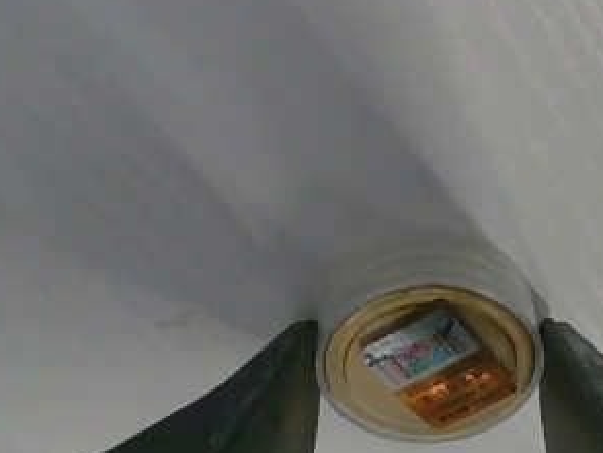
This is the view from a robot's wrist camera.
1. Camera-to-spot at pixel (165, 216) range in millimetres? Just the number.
139
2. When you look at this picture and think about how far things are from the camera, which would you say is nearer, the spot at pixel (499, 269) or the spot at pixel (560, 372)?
spot at pixel (560, 372)
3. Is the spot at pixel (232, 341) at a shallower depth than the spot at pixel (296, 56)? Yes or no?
no
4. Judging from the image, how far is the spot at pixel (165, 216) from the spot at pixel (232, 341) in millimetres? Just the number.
30
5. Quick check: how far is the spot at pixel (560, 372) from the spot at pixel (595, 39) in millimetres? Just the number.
49
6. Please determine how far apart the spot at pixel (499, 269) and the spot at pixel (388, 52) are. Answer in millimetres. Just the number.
43
